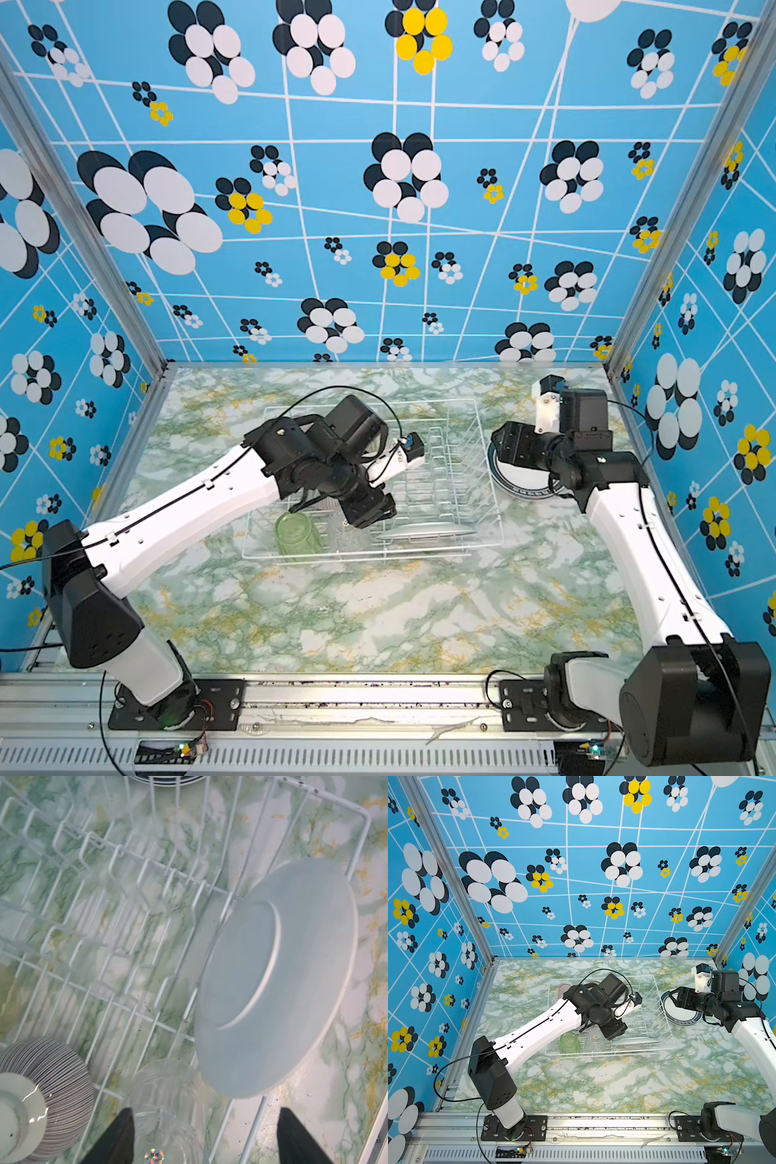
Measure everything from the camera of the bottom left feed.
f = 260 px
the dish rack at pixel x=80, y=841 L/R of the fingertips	Left
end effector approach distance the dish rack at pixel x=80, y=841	0.276 metres
